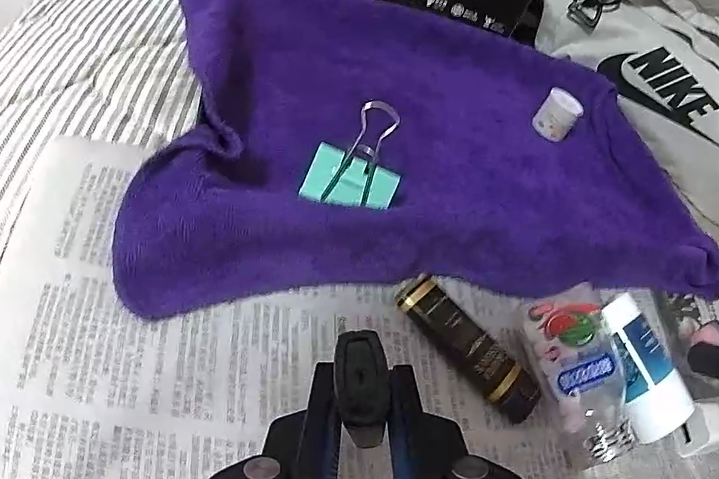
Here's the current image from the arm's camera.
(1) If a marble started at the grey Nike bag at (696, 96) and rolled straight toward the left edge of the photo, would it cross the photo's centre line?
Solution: Yes.
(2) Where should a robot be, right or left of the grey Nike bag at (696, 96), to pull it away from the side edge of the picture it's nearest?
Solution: Left.
